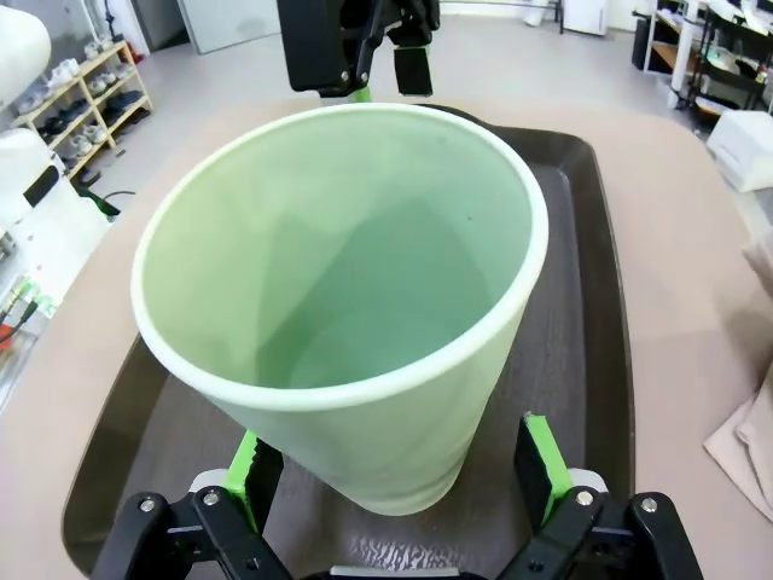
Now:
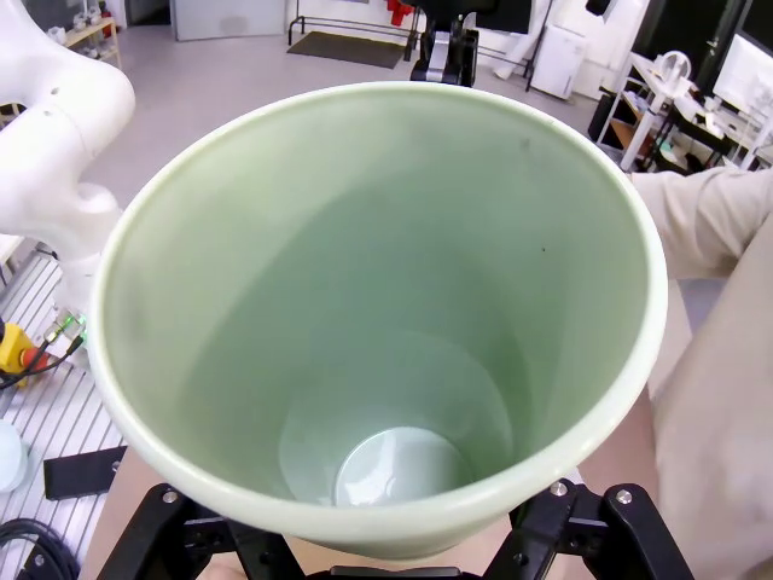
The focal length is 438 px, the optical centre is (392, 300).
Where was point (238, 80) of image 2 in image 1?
[262, 75]
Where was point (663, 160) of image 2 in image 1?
[715, 69]
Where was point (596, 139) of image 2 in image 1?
[642, 67]
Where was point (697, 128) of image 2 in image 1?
[740, 28]
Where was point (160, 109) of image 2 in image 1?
[187, 117]
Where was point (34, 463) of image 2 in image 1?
out of view
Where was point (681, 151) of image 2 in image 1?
[730, 58]
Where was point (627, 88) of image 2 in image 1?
[660, 7]
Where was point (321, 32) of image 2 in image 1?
hidden
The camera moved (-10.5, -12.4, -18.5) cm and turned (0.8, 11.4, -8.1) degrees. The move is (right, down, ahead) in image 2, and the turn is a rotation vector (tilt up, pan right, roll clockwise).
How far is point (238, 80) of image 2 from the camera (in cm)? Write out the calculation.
Same point in image 1: (262, 75)
Lens distortion: too large to triangulate
Depth: about 263.2 cm
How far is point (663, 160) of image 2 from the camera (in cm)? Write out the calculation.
Same point in image 1: (715, 69)
Lens distortion: too large to triangulate
Depth: about 198.5 cm
